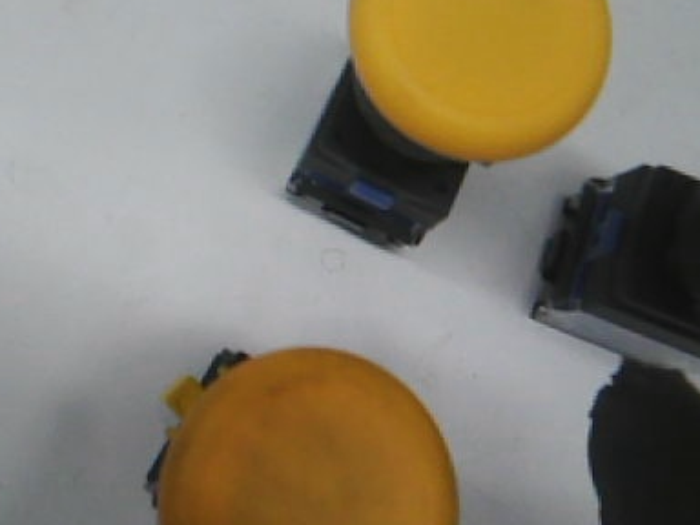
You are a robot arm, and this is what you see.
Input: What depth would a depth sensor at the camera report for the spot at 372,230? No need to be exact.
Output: Roughly 8 in.
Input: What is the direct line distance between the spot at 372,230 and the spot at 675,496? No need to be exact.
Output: Roughly 4 in.
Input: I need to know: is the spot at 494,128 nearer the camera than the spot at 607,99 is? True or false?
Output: True.
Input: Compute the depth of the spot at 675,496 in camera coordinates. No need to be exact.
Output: Roughly 4 in.
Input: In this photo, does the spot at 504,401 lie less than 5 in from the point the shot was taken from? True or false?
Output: False.
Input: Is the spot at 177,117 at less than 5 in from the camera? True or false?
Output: False.
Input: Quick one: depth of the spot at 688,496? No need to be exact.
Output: Roughly 4 in.
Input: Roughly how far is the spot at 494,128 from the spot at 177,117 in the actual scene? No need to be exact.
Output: Roughly 4 in.
